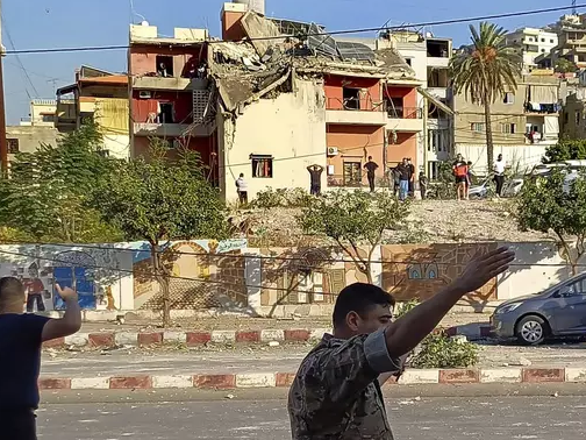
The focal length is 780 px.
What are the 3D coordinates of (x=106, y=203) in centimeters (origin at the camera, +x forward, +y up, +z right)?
(2083, 45, -492)

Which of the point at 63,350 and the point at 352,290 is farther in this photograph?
the point at 63,350

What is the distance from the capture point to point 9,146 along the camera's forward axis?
48.6 m

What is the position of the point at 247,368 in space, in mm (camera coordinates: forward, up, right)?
(13782, -2598, -804)

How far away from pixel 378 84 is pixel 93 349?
31874 millimetres

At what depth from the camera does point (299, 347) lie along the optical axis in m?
17.2

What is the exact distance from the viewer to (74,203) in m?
25.0

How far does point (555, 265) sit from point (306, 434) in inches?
800

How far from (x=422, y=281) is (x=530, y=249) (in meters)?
3.22

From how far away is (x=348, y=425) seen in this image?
2.83 m

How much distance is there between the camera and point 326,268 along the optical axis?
74.6 feet

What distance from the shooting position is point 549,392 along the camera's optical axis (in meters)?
10.7

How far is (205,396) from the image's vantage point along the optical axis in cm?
1127

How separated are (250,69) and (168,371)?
104 feet

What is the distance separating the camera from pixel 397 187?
3481 cm

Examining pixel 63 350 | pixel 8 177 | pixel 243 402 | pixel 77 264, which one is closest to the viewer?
pixel 243 402

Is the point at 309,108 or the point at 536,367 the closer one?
the point at 536,367

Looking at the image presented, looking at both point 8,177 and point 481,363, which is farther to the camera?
point 8,177

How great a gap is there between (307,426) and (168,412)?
7.50 meters

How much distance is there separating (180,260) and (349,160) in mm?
24268

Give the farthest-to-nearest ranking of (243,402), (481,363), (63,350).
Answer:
1. (63,350)
2. (481,363)
3. (243,402)

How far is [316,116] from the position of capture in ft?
137

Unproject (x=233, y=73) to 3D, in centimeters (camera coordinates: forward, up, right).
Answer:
(4248, 789, -323)
